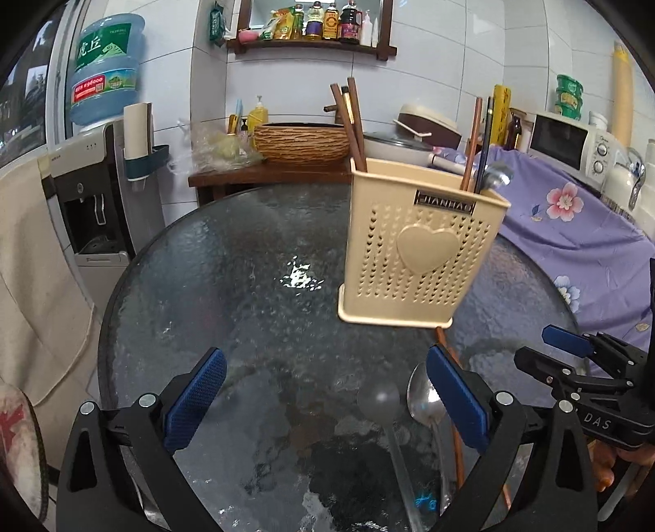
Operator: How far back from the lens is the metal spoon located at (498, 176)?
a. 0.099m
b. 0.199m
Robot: b
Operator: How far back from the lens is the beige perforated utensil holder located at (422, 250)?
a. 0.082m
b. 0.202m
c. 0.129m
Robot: b
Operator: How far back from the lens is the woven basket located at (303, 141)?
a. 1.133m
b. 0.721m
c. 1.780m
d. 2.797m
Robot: b
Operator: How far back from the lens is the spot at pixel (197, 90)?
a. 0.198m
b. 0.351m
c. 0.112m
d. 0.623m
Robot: d
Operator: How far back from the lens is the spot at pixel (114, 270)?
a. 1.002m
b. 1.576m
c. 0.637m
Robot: c
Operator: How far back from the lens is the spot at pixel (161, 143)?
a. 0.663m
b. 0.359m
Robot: a
